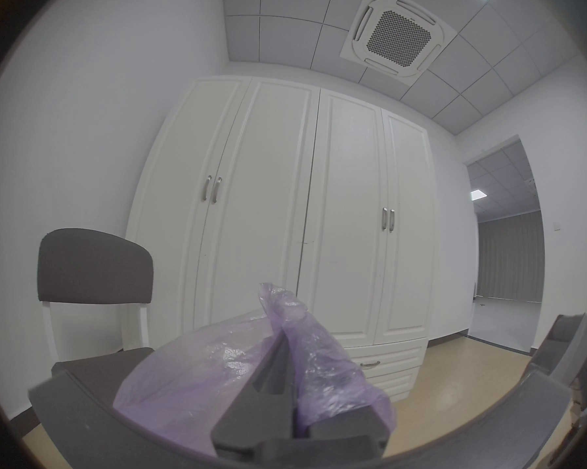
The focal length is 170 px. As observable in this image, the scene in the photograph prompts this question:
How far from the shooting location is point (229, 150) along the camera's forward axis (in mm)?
685

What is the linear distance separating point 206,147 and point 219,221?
355 millimetres

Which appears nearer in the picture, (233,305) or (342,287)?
(233,305)

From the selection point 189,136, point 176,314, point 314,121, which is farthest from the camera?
point 314,121

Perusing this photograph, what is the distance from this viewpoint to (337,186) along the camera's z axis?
729mm

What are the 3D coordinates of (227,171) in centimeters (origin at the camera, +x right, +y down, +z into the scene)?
(-27.7, -26.5, 67.2)

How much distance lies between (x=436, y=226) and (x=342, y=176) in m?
0.632

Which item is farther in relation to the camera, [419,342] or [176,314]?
[419,342]

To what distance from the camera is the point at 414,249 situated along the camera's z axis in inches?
29.52

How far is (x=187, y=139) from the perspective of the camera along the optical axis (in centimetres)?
66.7

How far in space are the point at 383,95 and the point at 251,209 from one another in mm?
2378

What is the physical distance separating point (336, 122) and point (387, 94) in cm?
179.7

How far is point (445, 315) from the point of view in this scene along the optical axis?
1342mm

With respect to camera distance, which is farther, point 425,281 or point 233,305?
point 425,281

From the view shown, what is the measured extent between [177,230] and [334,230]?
0.644 m

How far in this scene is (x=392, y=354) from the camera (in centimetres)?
65.8

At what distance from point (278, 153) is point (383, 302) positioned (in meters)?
0.827

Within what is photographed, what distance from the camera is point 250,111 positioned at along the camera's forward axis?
726mm

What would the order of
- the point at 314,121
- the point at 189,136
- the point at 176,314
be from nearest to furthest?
1. the point at 176,314
2. the point at 189,136
3. the point at 314,121

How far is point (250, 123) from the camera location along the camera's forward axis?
717 millimetres

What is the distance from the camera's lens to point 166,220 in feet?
2.006

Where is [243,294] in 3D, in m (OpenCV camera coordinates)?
(-0.192, 0.231, 0.619)

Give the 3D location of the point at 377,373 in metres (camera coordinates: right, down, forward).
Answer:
(0.415, 0.692, 0.637)
